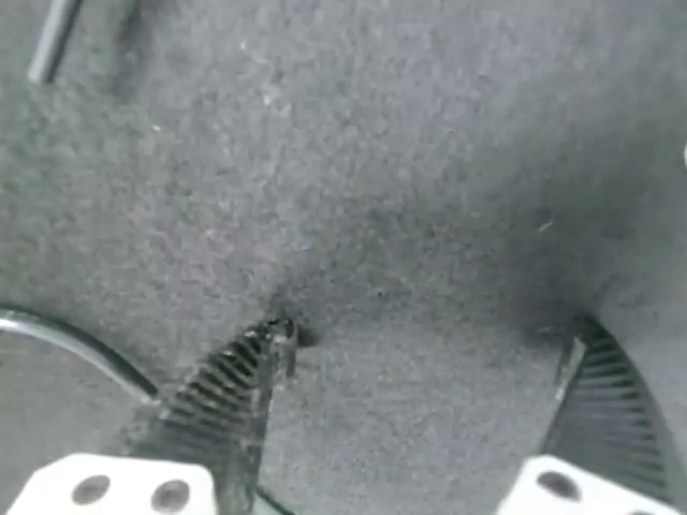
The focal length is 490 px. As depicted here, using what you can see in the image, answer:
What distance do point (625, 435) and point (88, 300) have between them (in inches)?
4.50

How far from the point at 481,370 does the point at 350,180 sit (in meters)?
0.06

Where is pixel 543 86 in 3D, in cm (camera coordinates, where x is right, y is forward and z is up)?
(3.6, 8.5, 2.9)

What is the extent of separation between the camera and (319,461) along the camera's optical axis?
149 millimetres

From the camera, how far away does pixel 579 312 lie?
11.2 cm

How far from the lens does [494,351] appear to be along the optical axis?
0.12m

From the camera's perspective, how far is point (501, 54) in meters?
0.08

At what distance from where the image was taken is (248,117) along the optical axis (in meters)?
0.09

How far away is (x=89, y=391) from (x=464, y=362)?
0.10 metres

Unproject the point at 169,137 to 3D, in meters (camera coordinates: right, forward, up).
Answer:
(-0.032, 0.092, 0.021)

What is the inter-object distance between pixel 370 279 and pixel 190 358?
0.173 feet

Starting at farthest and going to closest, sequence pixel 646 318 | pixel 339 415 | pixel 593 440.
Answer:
pixel 339 415 > pixel 646 318 > pixel 593 440

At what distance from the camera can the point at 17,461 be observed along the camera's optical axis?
0.15 meters

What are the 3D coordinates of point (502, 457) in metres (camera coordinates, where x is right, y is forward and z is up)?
(0.048, 0.141, -0.060)

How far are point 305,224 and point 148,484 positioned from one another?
0.05 m

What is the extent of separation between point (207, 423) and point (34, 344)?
0.214 ft

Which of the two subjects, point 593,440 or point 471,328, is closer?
point 593,440

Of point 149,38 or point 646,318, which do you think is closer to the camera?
point 149,38

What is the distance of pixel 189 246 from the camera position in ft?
0.35

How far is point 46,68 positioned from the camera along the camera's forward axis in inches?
3.15

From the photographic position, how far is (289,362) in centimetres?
11.1

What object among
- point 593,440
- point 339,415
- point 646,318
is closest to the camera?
point 593,440

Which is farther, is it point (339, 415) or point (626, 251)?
point (339, 415)
